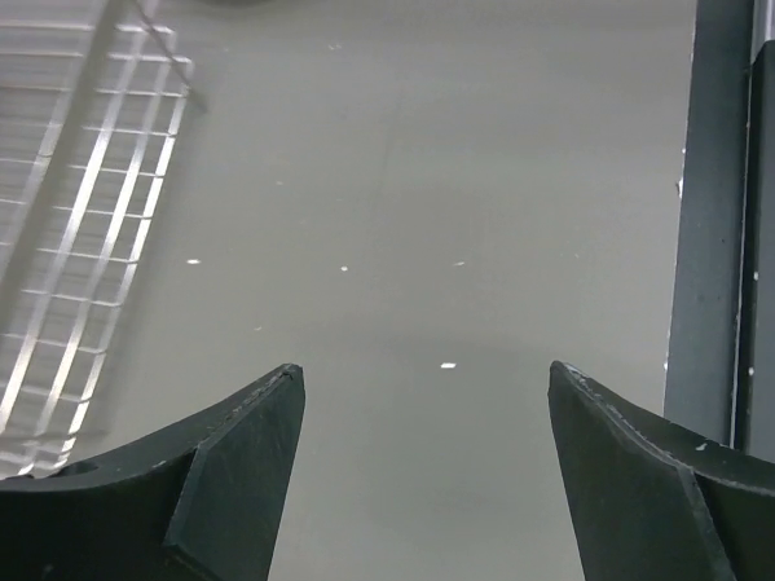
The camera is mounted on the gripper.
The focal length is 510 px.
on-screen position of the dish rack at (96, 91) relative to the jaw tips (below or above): Above.
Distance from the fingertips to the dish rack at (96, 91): 39.1cm.
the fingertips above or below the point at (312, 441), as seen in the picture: Above.
